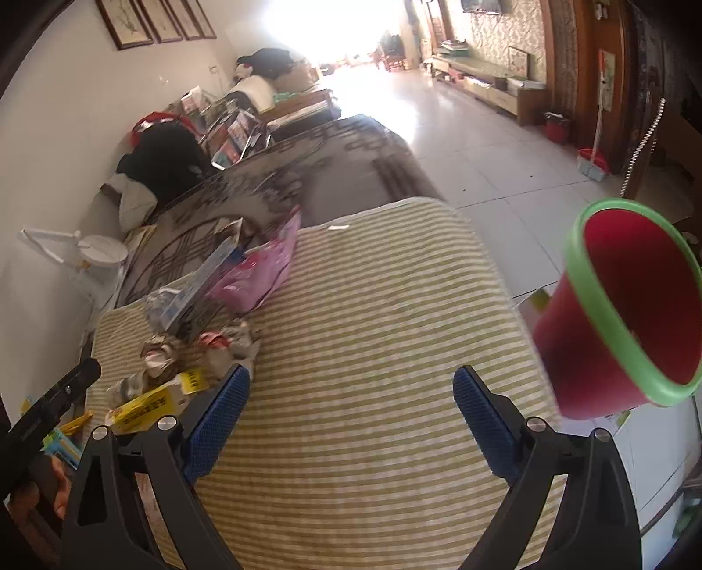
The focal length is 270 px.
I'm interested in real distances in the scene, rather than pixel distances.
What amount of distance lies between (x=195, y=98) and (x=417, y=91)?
2603 mm

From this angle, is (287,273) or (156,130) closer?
(287,273)

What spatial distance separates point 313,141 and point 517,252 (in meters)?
1.028

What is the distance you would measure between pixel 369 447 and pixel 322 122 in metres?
2.053

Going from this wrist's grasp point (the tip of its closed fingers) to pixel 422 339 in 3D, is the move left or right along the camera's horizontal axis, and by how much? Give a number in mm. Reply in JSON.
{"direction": "right", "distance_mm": 63}

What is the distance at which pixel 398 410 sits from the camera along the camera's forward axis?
208 millimetres

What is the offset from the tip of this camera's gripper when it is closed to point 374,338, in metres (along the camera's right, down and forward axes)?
(0.020, 0.003, 0.120)

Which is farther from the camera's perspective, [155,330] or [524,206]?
[524,206]

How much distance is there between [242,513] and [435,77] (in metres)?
4.232

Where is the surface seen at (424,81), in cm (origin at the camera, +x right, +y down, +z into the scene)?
(100.7, -295.5, 274.4)

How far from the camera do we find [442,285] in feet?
0.847

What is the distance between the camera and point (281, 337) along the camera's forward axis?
0.279 meters

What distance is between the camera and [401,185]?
14.23 inches

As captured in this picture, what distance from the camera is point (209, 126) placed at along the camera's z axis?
3.717ft

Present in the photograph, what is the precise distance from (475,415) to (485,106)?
2.993 meters

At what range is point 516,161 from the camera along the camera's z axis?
1415mm

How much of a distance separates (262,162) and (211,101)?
1.404 m

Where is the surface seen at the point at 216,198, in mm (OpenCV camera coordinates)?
(-307, -222, 533)

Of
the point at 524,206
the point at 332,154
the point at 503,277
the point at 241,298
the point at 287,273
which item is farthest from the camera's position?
the point at 524,206

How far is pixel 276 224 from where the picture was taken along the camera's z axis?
0.394 meters

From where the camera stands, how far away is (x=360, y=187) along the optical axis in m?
0.384

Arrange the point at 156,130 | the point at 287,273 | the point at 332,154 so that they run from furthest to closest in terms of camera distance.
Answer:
the point at 156,130 > the point at 332,154 > the point at 287,273

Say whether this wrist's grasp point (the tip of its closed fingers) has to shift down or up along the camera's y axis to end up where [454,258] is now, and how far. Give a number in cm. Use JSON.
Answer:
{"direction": "up", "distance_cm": 7.6}

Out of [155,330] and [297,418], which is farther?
[155,330]

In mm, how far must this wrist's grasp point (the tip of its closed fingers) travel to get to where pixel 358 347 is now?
121

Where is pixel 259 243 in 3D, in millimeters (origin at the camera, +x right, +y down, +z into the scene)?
(-136, -78, 381)

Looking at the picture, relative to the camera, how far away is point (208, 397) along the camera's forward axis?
0.084 meters
